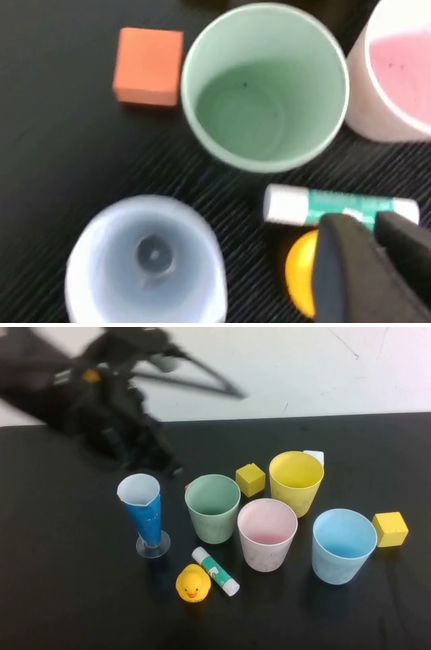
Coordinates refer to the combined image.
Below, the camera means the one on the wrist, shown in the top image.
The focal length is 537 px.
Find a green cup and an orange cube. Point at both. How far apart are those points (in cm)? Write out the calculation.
Green cup: pixel (262, 97), depth ≈ 33.9 cm
Orange cube: pixel (149, 64), depth ≈ 30.1 cm
Offset in the image plane ≈ 7.3 cm
Depth offset = 33.9 - 30.1 = 3.8 cm
Distance = sqrt(offset in the image plane^2 + depth offset^2) = sqrt(7.3^2 + 3.8^2) = 8.2 cm
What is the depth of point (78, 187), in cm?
33.2
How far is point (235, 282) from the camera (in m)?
0.31
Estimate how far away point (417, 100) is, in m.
0.33
